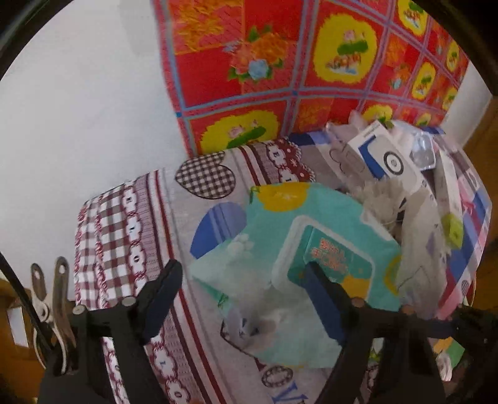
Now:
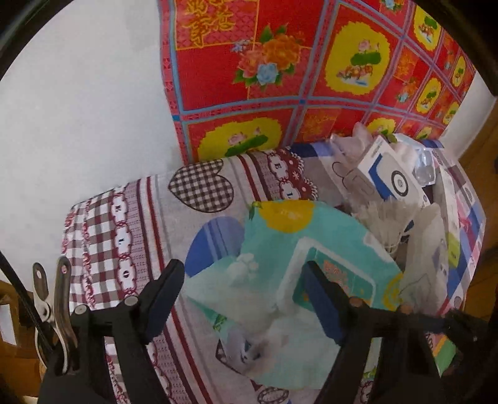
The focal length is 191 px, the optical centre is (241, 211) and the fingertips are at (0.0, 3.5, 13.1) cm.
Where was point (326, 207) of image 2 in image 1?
[322, 188]
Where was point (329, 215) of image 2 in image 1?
[324, 195]
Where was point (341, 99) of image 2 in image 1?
[333, 88]
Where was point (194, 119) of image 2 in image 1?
[195, 115]
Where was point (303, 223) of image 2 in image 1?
[298, 203]
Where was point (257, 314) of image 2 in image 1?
[253, 291]
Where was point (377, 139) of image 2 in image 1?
[372, 123]
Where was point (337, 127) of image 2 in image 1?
[333, 116]
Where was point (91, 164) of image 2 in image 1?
[102, 161]
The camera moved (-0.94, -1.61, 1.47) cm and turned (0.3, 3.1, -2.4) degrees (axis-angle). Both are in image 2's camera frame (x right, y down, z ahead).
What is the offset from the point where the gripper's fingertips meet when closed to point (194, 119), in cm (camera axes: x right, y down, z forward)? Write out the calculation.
In image 1: (195, 115)
Lens distortion: too large to triangulate
Estimated depth ≈ 17.3 cm
Right of the camera ≈ -4.7 cm
Down from the camera ≈ -9.3 cm
Offset = (right, down, depth) − fingertips = (-4.7, -9.3, 17.3) − (0.0, 3.5, 13.1) = (-4.7, -12.8, 4.2) cm
Would closing now pinch that exact spot? no
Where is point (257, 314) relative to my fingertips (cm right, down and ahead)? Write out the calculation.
In image 1: (253, 291)
Lens distortion: too large to triangulate
Estimated depth ≈ 11.2 cm
Right of the camera ≈ 1.1 cm
Down from the camera ≈ 6.8 cm
Offset = (right, down, depth) − fingertips = (1.1, 6.8, 11.2) − (0.0, 3.5, 13.1) = (1.1, 3.3, -1.9) cm
Would closing now pinch that exact spot? no
